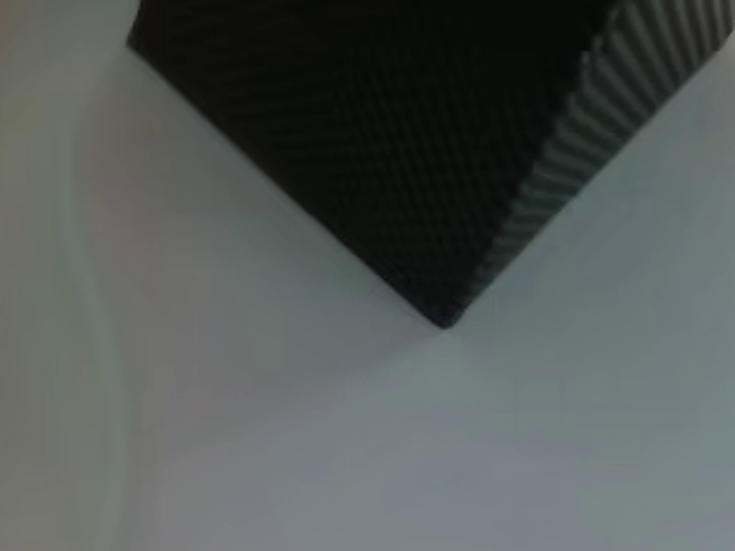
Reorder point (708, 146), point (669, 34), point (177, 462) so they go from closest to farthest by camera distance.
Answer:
point (669, 34)
point (177, 462)
point (708, 146)

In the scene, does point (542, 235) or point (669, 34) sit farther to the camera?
point (542, 235)

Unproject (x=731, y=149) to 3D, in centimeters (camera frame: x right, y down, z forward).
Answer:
(5.8, -2.0, 24.5)

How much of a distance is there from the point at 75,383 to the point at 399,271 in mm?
47

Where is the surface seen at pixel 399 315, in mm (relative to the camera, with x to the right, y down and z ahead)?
(5, 6, 229)

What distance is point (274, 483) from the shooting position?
0.22 m

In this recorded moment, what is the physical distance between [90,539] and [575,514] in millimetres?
66

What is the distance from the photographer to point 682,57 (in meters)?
0.21

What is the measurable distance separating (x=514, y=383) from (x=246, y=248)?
4.4cm

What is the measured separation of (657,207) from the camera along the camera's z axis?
0.24 meters

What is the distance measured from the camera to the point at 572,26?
14.8 cm

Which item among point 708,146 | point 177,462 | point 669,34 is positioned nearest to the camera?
point 669,34

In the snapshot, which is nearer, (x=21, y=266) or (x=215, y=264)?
(x=21, y=266)

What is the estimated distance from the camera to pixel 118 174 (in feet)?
0.76

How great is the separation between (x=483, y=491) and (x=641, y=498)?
0.02 metres

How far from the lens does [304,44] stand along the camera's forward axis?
0.626 ft

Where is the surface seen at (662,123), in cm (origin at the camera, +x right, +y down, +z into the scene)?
(4.7, -2.4, 24.5)

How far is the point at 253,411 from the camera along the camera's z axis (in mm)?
221

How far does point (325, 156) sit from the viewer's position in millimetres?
211

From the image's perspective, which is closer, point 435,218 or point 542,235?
point 435,218

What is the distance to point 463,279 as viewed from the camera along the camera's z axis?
209mm

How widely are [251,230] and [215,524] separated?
4.3 centimetres
